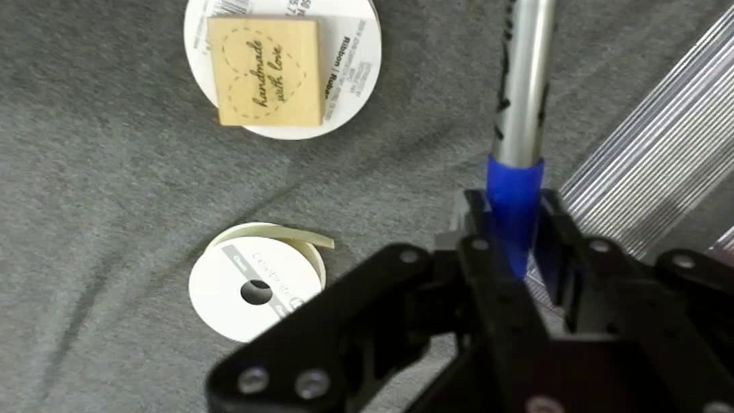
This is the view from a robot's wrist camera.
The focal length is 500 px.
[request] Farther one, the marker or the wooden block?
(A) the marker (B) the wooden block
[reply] B
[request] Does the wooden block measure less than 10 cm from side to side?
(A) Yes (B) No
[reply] A
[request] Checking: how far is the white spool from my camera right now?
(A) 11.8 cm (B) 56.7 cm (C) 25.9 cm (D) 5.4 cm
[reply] C
